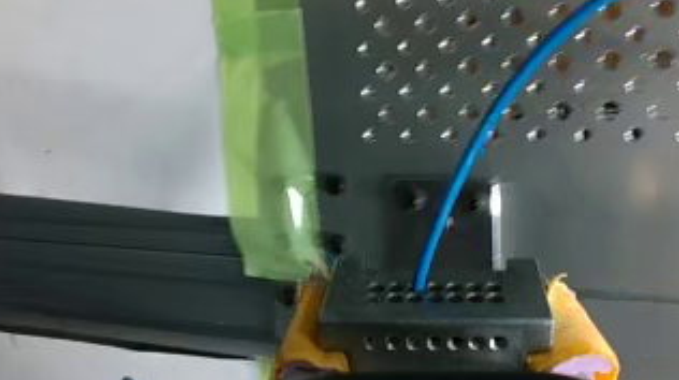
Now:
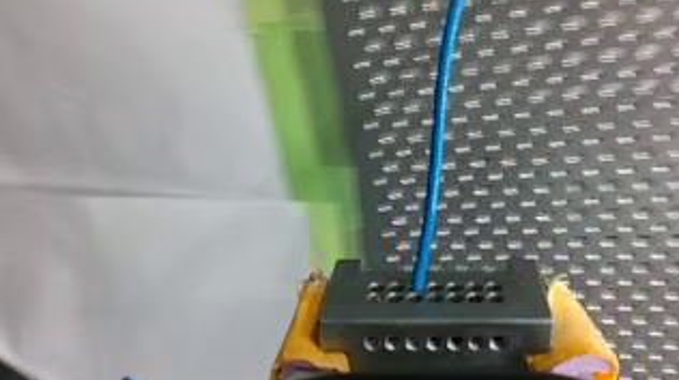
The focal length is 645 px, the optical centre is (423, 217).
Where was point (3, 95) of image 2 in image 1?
out of view
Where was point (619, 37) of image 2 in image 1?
out of view
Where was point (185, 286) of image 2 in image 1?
out of view
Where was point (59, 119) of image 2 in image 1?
out of view
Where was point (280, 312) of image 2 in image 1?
out of view
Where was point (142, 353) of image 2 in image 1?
out of view
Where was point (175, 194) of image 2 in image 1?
out of view
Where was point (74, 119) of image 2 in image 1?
out of view
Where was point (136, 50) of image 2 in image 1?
out of view
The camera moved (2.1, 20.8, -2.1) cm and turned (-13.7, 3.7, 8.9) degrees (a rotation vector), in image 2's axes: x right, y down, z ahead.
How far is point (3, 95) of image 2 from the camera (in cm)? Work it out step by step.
Match in image 1: out of view, so can't triangulate
Depth: about 49.9 cm
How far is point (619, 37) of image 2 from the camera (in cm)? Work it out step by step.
Match in image 1: out of view, so can't triangulate
Depth: about 36.6 cm
